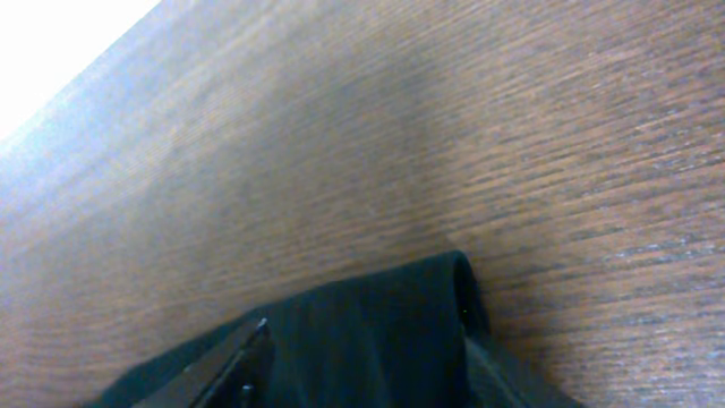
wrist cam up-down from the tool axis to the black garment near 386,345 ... down by 13 mm
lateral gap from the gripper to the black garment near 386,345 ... right by 8 mm
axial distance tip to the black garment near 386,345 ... 10 mm
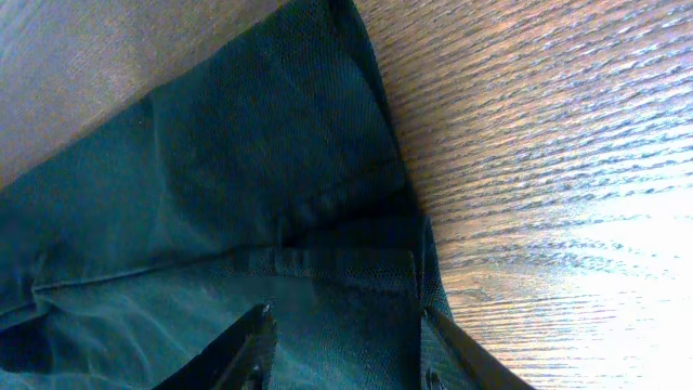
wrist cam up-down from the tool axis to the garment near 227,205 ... up by 13 mm
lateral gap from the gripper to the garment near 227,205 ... left by 43 mm
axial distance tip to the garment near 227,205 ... 45 mm
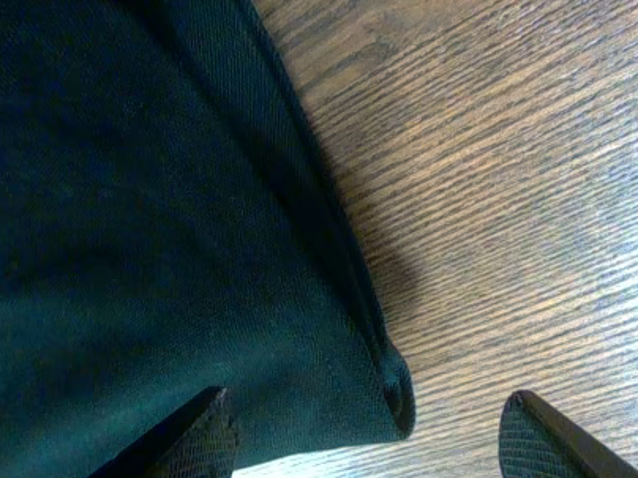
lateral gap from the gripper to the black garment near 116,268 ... left by 74 mm
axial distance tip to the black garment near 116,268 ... 58 mm
